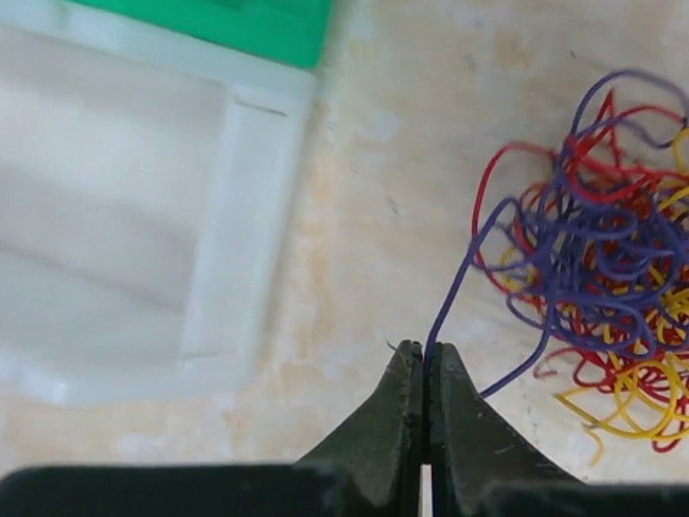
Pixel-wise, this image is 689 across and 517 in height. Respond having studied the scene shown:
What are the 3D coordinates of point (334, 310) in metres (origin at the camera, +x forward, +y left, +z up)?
(0.259, 0.003, -0.021)

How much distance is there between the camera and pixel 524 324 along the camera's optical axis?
236 millimetres

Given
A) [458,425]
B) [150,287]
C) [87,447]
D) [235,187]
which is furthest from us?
[87,447]

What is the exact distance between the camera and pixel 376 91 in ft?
0.785

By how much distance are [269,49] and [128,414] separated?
0.604ft

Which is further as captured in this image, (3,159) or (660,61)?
(3,159)

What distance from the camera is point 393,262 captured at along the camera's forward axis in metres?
0.248

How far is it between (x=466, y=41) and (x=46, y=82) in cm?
17.9

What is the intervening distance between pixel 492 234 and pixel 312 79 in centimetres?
8.6

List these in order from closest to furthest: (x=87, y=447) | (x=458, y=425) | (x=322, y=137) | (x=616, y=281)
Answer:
(x=458, y=425) < (x=616, y=281) < (x=322, y=137) < (x=87, y=447)

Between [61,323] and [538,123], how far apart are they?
191mm

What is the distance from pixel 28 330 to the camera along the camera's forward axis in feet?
0.758

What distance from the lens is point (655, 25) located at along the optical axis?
0.204 m

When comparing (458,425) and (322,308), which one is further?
(322,308)

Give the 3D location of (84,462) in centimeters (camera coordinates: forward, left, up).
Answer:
(31.3, 12.3, -9.8)

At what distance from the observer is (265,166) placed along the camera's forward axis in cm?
22.0

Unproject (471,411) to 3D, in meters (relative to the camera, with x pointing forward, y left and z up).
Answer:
(0.095, -0.020, -0.024)

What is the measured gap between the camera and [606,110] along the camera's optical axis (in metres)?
0.214

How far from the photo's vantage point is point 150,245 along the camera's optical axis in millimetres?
279

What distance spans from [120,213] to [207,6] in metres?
0.119

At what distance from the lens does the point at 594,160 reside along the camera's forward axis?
210mm

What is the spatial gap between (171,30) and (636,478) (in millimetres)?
229
